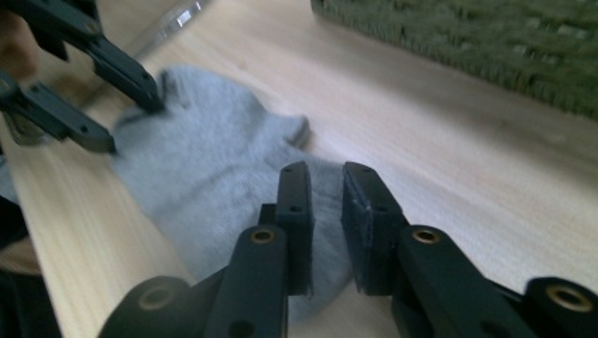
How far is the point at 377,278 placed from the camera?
0.074 meters

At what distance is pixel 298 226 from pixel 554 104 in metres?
0.108

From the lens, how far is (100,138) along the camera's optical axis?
143 mm

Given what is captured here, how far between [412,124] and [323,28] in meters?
0.082

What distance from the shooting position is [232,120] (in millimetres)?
149

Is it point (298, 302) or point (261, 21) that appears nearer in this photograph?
point (298, 302)

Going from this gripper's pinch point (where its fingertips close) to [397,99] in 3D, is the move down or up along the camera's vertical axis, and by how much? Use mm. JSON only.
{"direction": "up", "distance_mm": 39}

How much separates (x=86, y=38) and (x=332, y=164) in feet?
0.486

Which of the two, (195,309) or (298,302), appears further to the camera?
(298,302)

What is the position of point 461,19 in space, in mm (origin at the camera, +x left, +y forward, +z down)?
(-61, 113, -56)

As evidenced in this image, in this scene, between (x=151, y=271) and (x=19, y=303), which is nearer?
(x=151, y=271)

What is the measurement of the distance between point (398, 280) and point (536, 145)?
81 mm

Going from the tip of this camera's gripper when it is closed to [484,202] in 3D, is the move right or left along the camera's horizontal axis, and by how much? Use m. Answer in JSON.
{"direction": "right", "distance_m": 0.056}

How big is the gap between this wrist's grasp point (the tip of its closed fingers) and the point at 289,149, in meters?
0.025

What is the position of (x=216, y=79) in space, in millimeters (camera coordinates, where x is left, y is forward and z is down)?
(45, 170, -50)

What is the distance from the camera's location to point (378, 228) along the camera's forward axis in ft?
0.234

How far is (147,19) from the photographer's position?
23.7 cm

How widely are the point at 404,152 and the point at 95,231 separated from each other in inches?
6.12

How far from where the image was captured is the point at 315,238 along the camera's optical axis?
0.100m

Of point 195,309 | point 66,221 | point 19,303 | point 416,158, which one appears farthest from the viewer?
point 19,303

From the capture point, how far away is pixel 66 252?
0.510ft

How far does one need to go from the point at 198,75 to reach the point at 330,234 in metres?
0.126

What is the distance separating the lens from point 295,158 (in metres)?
0.125

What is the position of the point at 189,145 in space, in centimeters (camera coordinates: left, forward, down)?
(5.5, 15.4, -1.2)

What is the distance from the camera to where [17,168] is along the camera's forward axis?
0.201 meters

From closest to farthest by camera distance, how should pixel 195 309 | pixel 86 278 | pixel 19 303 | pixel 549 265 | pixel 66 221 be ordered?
pixel 195 309 < pixel 549 265 < pixel 86 278 < pixel 66 221 < pixel 19 303

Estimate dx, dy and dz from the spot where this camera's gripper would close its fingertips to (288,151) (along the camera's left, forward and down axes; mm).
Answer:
(13, 14, -16)
